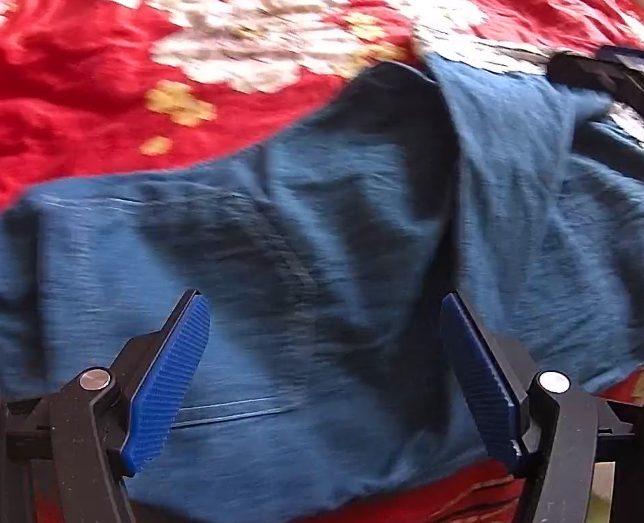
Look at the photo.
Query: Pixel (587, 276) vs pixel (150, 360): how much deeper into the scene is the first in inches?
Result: About 5.0 inches
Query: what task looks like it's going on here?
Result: it looks like the robot is handling or folding a piece of clothing.
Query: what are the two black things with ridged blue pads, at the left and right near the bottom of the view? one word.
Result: gripper
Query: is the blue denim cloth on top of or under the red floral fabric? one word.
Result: on
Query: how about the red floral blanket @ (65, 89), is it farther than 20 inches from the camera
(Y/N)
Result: N
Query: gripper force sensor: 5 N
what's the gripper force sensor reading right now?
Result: it reads 5 N
